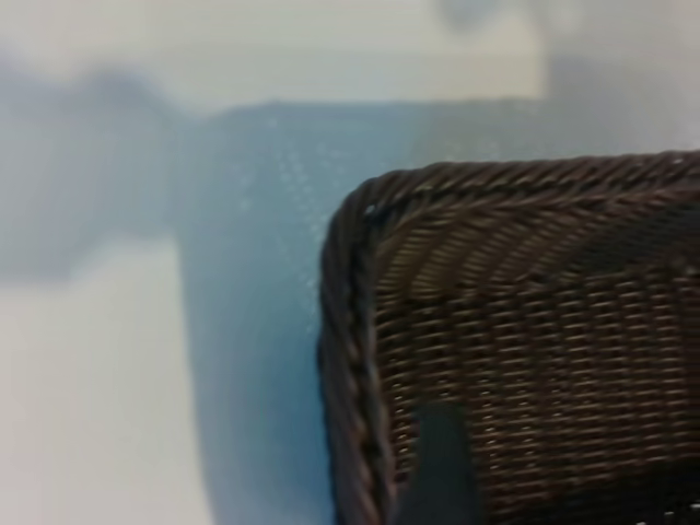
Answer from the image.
<question>Could you estimate how far the surface at (253, 70) is from the camera, in cm? Round it. Format: JSON</question>
<answer>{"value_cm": 33}</answer>
<question>ok so the surface at (593, 35) and the surface at (661, 217), which one is further away from the camera in this shot
Format: JSON</question>
<answer>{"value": "surface at (593, 35)"}</answer>
<question>Tell me the distance from the viewpoint to the surface at (97, 74). Use cm. Round it. Format: JSON</question>
<answer>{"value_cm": 30}</answer>
<question>how far apart the surface at (97, 74) and the surface at (661, 217)
Use cm. Round it. Format: JSON</question>
<answer>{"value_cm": 31}</answer>
